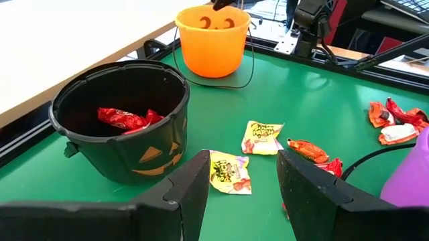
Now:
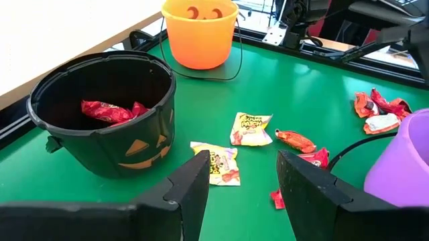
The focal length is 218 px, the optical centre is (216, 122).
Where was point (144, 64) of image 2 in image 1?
[159, 73]
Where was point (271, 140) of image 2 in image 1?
[283, 149]
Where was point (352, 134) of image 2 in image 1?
[367, 144]
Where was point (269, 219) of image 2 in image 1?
[281, 230]
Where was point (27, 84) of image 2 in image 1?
[47, 91]
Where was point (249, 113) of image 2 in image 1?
[260, 121]
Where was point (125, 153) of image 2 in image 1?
[139, 160]
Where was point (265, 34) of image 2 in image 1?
[276, 43]
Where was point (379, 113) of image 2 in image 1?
[395, 123]
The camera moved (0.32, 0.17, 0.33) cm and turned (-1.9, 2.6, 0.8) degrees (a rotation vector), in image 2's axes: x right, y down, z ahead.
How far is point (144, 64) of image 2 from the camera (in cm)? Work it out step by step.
In image 1: (159, 73)
Lens distortion: small
Without the rotation = (159, 73) rotated by (1.9, -2.6, -0.8) degrees = (147, 66)
Shift in x = 147 - 144 = 3 px, too small to triangulate
Estimated depth: about 34.5 cm
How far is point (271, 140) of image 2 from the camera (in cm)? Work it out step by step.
In image 1: (283, 149)
Lens distortion: small
Without the rotation = (283, 149) rotated by (1.9, -2.6, -0.8) degrees = (272, 141)
Shift in x = 272 - 271 = 1 px, too small to triangulate
Estimated depth: about 37.3 cm
